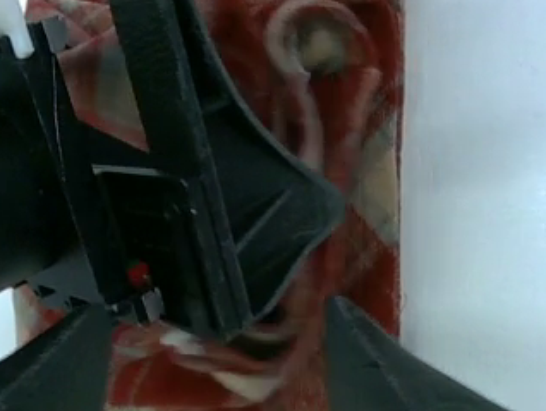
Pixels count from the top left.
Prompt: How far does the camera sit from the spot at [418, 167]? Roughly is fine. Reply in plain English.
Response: The camera is 13in from the spot at [418, 167].

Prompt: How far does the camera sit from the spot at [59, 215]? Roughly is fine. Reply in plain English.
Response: The camera is 7in from the spot at [59, 215].

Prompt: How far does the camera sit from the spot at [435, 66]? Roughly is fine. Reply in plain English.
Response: The camera is 13in from the spot at [435, 66].

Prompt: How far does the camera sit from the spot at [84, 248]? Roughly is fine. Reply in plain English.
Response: The camera is 7in from the spot at [84, 248].

